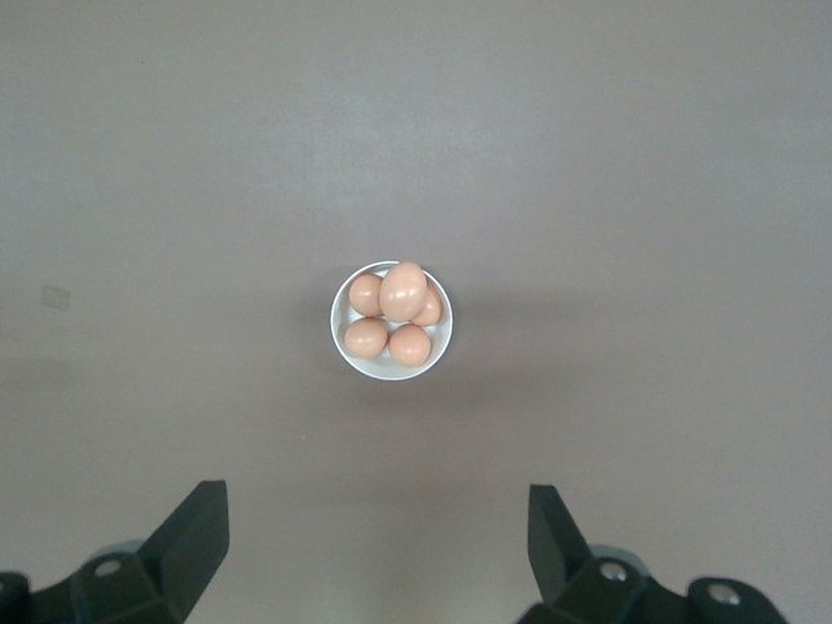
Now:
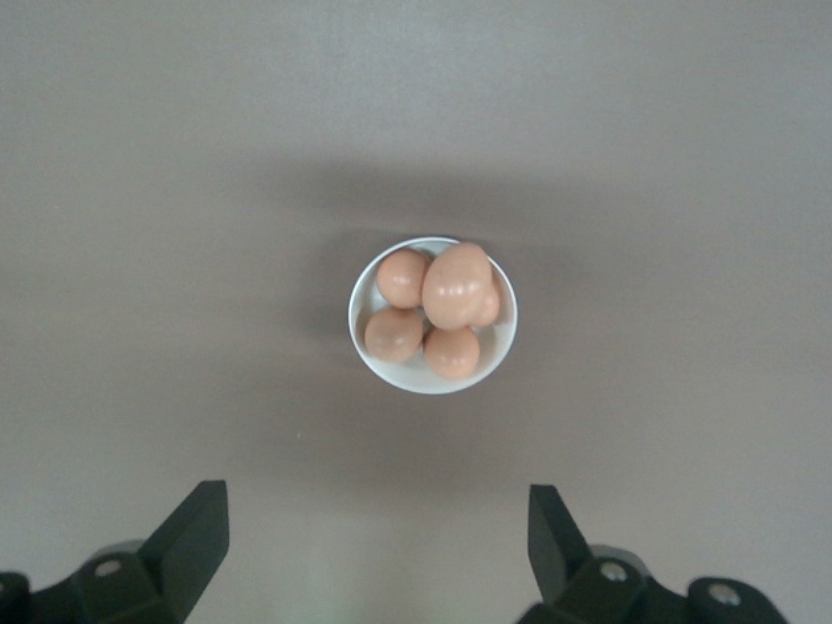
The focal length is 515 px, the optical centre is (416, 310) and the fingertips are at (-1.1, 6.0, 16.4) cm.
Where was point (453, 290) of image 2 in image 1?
[399, 294]
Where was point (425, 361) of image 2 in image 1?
[390, 356]
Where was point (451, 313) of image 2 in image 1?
[399, 311]
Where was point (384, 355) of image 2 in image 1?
[360, 354]
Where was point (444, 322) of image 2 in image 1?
[396, 319]
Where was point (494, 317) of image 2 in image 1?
[437, 318]
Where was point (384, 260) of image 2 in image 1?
[353, 282]
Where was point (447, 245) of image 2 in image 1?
[394, 265]
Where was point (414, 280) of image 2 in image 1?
[373, 292]
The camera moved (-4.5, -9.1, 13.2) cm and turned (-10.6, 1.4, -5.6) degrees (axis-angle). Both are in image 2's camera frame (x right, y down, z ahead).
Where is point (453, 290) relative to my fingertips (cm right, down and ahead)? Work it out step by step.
Same point in image 1: (399, 294)
Lens distortion: small
With the camera's turn undone = (399, 294) rotated by (10.6, -1.4, 5.6) degrees = (392, 195)
Parallax in y = 195 - 290 = -95 px
Pixels from centre = 195 - 310 = -115 px
Depth = (focal length × move down - pixels from centre × move ahead) / parallax = (515 × (-9.1) - (-115) × 13.2) / (-95) = (-4686.5 - (-1518)) / (-95) = -3168.5 / (-95) = 33.4 cm
Right of the camera = (x - centre x) × depth / focal length = (453 - 416) × 33.4 / 515 = 2.4 cm
Down from the camera = (y - centre y) × depth / focal length = (290 - 310) × 33.4 / 515 = -1.3 cm
Offset = (right, down, depth) - fingertips = (2.4, -1.3, 33.4) - (-1.1, 6.0, 16.4) = (3.5, -7.3, 17.0) cm
If I closed now, would that point be between the fingertips? no
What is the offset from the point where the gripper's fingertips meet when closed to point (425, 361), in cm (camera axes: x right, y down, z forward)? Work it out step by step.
Same point in image 1: (390, 356)
Lens distortion: small
With the camera's turn undone = (390, 356) rotated by (10.6, -1.4, 5.6) degrees = (378, 257)
Parallax in y = 257 - 361 = -104 px
Pixels from centre = 257 - 310 = -53 px
Depth = (focal length × move down - pixels from centre × move ahead) / parallax = (515 × (-9.1) - (-53) × 13.2) / (-104) = (-4686.5 - (-699.6)) / (-104) = -3986.9 / (-104) = 38.3 cm
Right of the camera = (x - centre x) × depth / focal length = (425 - 416) × 38.3 / 515 = 0.7 cm
Down from the camera = (y - centre y) × depth / focal length = (361 - 310) × 38.3 / 515 = 3.8 cm
Offset = (right, down, depth) - fingertips = (0.7, 3.8, 38.3) - (-1.1, 6.0, 16.4) = (1.8, -2.2, 21.9) cm
If I closed now, would that point be between the fingertips? no
